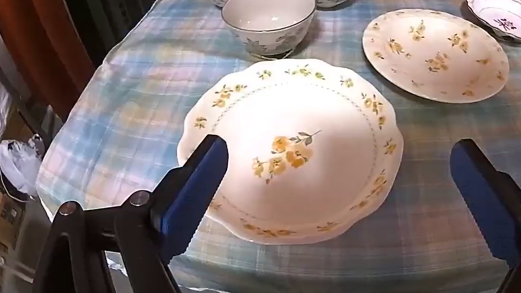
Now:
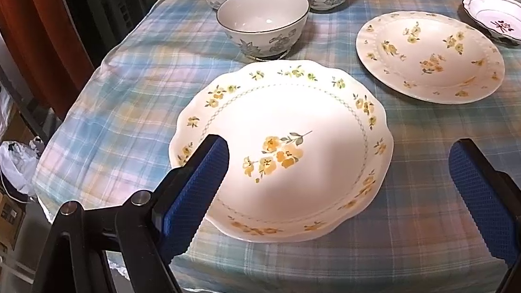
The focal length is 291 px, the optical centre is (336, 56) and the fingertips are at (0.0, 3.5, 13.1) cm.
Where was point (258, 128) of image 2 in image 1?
[266, 128]
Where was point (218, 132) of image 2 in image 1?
[221, 132]
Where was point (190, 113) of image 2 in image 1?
[197, 114]
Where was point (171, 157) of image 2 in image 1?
[179, 158]
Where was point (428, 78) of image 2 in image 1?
[435, 76]
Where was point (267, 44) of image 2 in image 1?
[273, 42]
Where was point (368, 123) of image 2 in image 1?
[377, 122]
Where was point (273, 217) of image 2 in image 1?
[285, 218]
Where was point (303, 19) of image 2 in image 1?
[310, 17]
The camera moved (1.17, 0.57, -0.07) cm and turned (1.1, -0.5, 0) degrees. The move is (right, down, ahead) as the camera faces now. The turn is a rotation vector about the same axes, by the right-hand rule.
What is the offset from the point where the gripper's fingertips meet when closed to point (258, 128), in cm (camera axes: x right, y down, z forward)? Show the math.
In image 1: (266, 128)
Lens distortion: too large to triangulate
Estimated depth ≈ 29.8 cm
Right of the camera ≈ -8.4 cm
Down from the camera ≈ 7.7 cm
Offset = (right, down, depth) − fingertips = (-8.4, 7.7, 29.8) − (0.0, 3.5, 13.1) = (-8.4, 4.2, 16.7) cm
Would the fingertips close on that exact spot? no
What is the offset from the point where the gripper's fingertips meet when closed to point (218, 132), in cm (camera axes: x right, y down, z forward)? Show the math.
In image 1: (221, 132)
Lens distortion: too large to triangulate
Estimated depth ≈ 28.3 cm
Right of the camera ≈ -12.4 cm
Down from the camera ≈ 8.0 cm
Offset = (right, down, depth) − fingertips = (-12.4, 8.0, 28.3) − (0.0, 3.5, 13.1) = (-12.4, 4.5, 15.2) cm
Would the fingertips close on that exact spot? no
